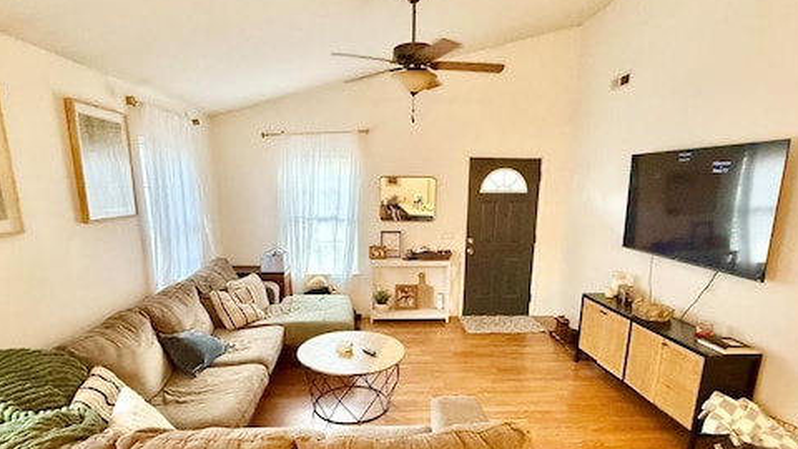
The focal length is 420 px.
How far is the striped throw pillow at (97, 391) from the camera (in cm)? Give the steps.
Edge pixels: (107, 369), (89, 409)
Real size ≈ 20.5 cm
Size in pixels = sqrt((107 - 89)^2 + (409 - 369)^2) = 44 px
Depth = focal length * real size / size in pixels = 420 * 20.5 / 44 = 195.7 cm
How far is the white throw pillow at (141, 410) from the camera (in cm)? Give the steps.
Edge pixels: (114, 405), (176, 429)
Real size ≈ 29.1 cm
Size in pixels = sqrt((176 - 114)^2 + (429 - 405)^2) = 66 px
Depth = focal length * real size / size in pixels = 420 * 29.1 / 66 = 185.2 cm
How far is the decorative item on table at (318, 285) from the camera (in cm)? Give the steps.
Edge pixels: (303, 288), (336, 288)
Real size ≈ 38.2 cm
Size in pixels = 336 - 303 = 33 px
Depth = focal length * real size / size in pixels = 420 * 38.2 / 33 = 486.2 cm
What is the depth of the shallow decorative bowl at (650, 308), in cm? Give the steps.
Edge pixels: (632, 305), (672, 317)
Real size ≈ 31.0 cm
Size in pixels = sqrt((672 - 632)^2 + (317 - 305)^2) = 42 px
Depth = focal length * real size / size in pixels = 420 * 31.0 / 42 = 310.0 cm
